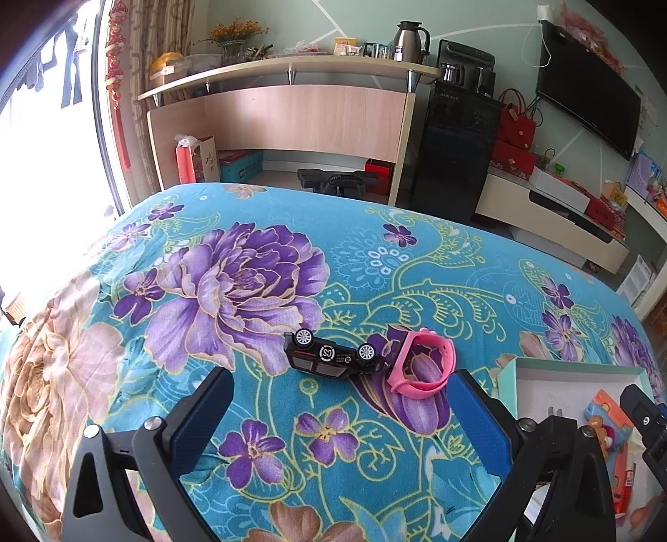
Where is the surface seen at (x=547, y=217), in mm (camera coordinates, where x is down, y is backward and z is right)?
(-407, -978, 1106)

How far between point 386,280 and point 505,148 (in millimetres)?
1332

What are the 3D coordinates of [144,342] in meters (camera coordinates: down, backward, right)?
(0.044, -0.180, -0.175)

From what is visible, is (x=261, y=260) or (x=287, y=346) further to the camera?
(x=261, y=260)

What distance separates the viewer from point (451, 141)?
2.948 ft

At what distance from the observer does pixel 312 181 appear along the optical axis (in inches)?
44.63

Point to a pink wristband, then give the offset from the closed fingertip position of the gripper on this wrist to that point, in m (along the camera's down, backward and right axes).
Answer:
(421, 369), offset (0.026, -0.063, 0.068)

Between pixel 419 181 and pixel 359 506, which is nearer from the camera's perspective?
pixel 359 506

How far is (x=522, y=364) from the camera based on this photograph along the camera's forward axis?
170 millimetres

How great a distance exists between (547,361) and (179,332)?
1.067 feet

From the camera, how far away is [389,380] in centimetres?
17.5

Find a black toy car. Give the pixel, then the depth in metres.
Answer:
(332, 357), 0.166 metres

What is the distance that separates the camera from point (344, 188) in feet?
3.259

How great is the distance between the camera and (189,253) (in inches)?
10.45

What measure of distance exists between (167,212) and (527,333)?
0.521 metres

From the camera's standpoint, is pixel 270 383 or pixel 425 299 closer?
pixel 270 383

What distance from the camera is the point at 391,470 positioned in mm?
136

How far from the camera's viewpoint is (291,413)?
0.160 metres

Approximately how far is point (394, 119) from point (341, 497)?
1.372m
